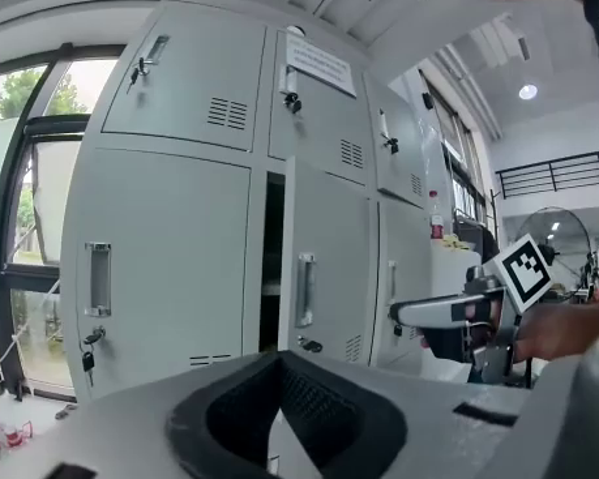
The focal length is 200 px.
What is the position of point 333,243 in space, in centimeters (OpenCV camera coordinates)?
(6.0, 0.7, 34.8)

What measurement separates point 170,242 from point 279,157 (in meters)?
0.248

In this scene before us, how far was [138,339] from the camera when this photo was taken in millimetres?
214

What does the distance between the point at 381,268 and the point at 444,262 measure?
325 millimetres

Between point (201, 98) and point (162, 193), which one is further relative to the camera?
point (201, 98)

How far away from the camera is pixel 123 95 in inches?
8.79

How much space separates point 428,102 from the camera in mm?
1877

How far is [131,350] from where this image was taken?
0.204 metres

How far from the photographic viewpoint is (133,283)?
0.221 m

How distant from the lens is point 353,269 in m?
0.397

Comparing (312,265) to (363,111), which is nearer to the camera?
(312,265)

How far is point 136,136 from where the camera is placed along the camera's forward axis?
0.777 feet

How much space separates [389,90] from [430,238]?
545mm

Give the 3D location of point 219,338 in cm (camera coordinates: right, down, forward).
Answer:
(-12.6, 16.0, 27.7)

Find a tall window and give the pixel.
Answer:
(37,264)

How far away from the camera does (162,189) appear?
25.5 cm

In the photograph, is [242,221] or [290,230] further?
[242,221]

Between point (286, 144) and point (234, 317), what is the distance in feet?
1.109
